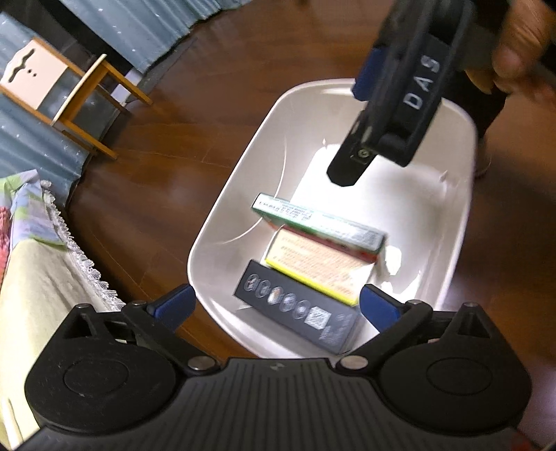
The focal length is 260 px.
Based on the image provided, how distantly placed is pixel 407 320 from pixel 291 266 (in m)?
0.177

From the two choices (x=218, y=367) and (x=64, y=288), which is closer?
(x=218, y=367)

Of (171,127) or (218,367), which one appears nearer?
(218,367)

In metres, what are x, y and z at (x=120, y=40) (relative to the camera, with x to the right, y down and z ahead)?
(-1.041, -1.230, 1.132)

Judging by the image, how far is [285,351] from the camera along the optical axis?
207 mm

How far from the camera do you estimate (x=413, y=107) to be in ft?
0.279

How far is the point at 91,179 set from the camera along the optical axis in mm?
1220

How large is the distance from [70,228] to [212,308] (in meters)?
1.477

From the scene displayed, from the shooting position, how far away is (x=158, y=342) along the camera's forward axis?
68 millimetres

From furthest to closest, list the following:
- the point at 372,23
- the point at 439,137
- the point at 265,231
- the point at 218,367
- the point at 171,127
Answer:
the point at 171,127
the point at 372,23
the point at 265,231
the point at 439,137
the point at 218,367

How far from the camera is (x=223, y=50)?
107.6 cm

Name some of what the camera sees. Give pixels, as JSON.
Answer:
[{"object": "small wooden chair", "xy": [66, 93]}]

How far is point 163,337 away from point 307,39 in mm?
1075

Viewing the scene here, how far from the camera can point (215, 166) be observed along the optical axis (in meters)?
0.738

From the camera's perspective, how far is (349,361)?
62mm

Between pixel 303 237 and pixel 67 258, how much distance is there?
0.725 meters

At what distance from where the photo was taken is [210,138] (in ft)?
2.635

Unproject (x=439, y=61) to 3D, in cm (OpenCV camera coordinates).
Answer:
(6.2, -6.4, 7.1)
